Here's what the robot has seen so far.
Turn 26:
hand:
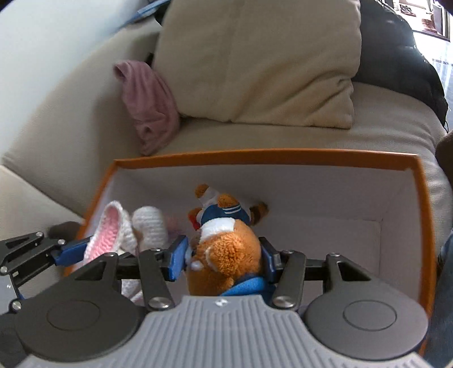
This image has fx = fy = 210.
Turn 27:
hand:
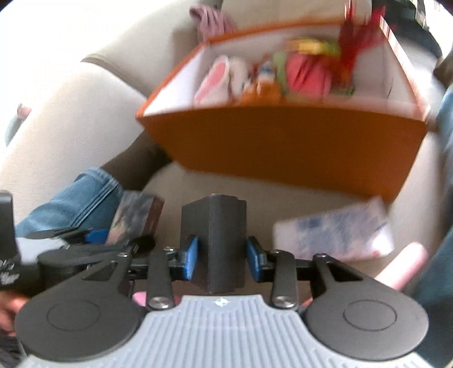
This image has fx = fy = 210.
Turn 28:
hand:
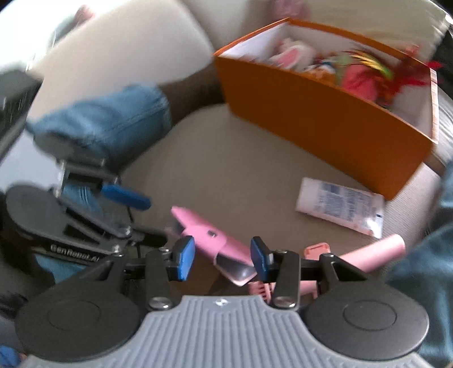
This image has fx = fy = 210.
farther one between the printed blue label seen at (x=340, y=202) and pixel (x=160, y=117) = pixel (x=160, y=117)
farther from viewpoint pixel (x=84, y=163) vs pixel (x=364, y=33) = pixel (x=364, y=33)
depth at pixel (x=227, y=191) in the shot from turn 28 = 273 millimetres
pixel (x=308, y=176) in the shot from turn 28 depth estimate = 251 millimetres
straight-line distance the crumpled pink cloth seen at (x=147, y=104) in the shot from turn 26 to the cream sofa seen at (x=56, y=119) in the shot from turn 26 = 207 millimetres
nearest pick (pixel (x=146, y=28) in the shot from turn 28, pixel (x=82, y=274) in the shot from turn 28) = pixel (x=82, y=274) in the shot from turn 28
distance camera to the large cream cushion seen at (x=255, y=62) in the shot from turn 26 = 254 millimetres
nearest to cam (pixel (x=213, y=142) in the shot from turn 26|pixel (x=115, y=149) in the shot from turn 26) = pixel (x=213, y=142) in the shot from turn 26
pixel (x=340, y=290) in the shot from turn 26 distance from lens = 56 millimetres
